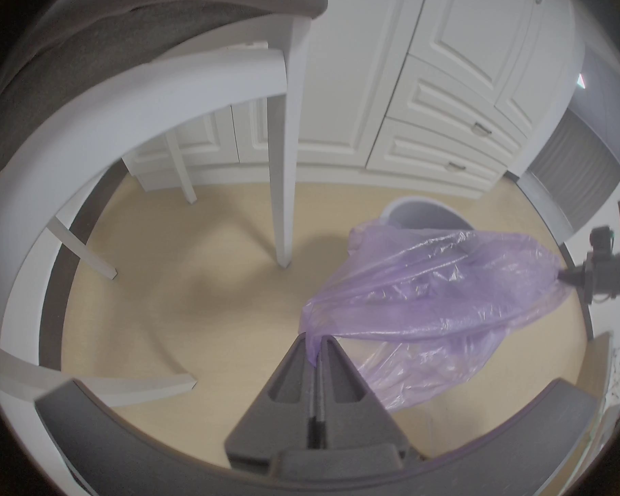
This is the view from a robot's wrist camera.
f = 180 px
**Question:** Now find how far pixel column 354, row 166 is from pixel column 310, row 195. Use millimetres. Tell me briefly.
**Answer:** Around 176 millimetres.

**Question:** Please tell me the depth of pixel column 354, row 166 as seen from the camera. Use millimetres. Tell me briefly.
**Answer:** The depth is 538 millimetres.

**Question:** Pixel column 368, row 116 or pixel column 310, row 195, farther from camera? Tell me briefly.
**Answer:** Pixel column 310, row 195 is more distant.

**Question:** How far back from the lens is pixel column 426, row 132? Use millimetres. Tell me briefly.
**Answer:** It's about 419 millimetres away.

